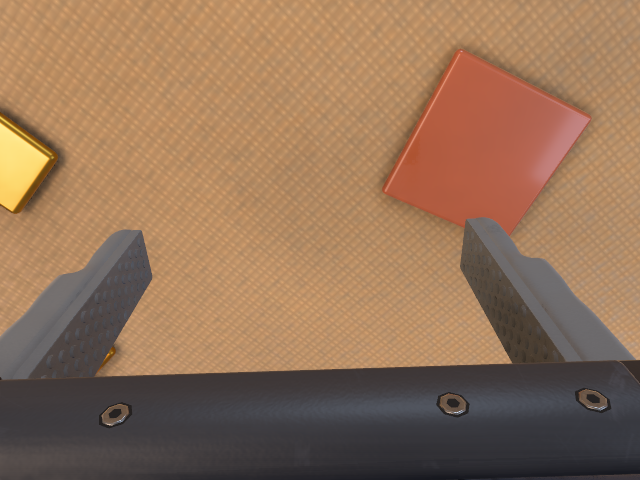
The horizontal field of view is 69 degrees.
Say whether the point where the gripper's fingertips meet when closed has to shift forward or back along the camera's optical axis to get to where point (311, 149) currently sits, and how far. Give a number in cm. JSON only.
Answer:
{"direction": "forward", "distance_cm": 4.9}

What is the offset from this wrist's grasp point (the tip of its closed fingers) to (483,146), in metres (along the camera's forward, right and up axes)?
(0.044, 0.079, 0.045)

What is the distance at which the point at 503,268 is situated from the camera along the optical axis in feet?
0.420

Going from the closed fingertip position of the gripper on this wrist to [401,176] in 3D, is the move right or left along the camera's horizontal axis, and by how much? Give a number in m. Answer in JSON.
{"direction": "right", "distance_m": 0.043}

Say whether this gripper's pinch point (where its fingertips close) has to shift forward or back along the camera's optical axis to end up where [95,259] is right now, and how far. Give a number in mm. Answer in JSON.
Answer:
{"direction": "back", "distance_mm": 23}

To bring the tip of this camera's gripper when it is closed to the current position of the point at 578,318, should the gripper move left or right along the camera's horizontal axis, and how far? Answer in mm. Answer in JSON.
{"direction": "right", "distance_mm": 65}

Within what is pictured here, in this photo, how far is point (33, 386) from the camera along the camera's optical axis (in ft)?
0.247

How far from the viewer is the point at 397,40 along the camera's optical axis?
0.629ft

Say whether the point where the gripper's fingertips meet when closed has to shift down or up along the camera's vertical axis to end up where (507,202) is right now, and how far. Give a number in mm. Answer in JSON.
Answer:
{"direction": "up", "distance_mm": 21}

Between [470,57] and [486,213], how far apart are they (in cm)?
7.3

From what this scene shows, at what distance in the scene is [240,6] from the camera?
0.185 m

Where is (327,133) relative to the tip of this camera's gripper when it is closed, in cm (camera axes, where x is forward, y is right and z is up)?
(4.5, 0.9, 5.1)

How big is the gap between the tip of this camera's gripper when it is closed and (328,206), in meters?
0.065

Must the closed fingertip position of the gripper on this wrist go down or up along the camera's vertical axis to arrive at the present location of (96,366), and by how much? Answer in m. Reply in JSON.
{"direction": "down", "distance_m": 0.031}

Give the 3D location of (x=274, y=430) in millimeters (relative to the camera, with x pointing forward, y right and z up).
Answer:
(66, -6, -27)

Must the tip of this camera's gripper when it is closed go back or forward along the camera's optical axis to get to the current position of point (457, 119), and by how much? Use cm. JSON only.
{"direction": "forward", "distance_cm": 3.8}

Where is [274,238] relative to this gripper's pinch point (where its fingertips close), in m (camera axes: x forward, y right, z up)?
(0.069, -0.017, 0.004)

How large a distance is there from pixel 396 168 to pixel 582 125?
83 millimetres

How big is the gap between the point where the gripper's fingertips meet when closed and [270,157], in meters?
0.067

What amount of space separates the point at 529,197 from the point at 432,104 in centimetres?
6.7
